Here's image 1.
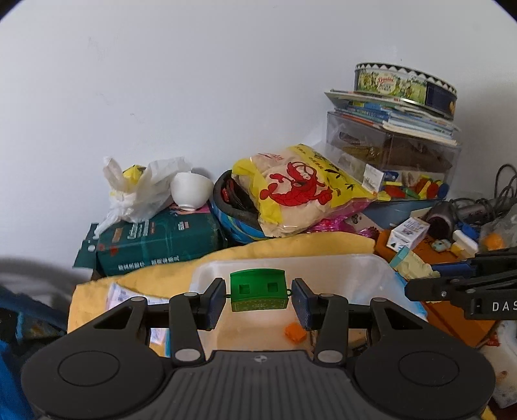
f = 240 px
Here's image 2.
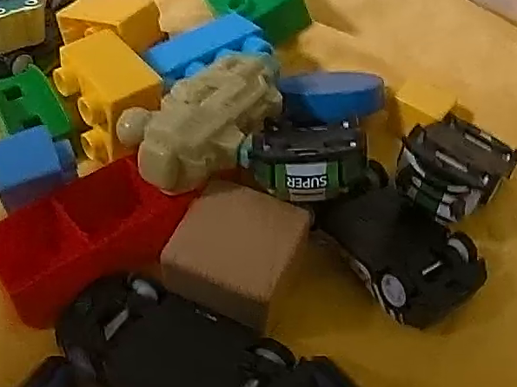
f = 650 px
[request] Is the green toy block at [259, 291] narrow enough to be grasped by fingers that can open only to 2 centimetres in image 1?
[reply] No.
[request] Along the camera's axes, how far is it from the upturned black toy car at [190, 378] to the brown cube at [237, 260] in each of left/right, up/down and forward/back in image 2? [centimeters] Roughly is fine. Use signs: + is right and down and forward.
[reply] [1, -3, 1]
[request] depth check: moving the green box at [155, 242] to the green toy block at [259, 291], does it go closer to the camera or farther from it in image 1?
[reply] closer
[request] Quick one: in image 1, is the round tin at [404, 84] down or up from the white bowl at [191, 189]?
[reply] up
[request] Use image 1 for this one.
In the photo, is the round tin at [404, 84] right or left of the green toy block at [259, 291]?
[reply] right
